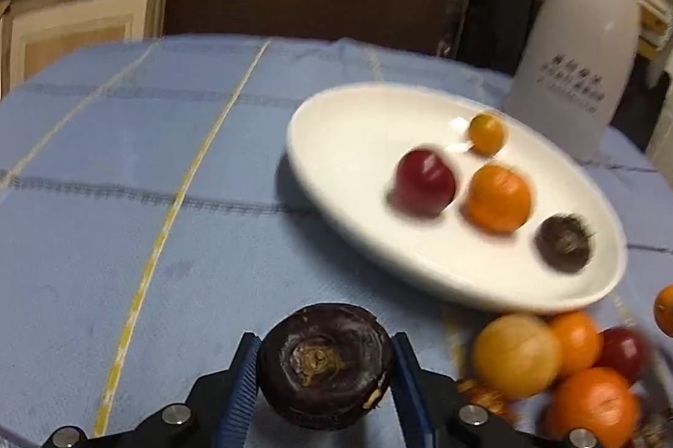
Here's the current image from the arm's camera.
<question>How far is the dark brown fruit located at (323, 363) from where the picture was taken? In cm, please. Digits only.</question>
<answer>10.5</answer>
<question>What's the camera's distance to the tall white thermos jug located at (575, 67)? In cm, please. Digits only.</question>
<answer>31.4</answer>
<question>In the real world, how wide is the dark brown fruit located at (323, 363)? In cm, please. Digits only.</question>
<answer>3.9</answer>
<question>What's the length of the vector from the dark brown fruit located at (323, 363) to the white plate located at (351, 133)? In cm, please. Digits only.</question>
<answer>22.3</answer>
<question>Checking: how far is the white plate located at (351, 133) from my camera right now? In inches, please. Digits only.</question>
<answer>11.4</answer>
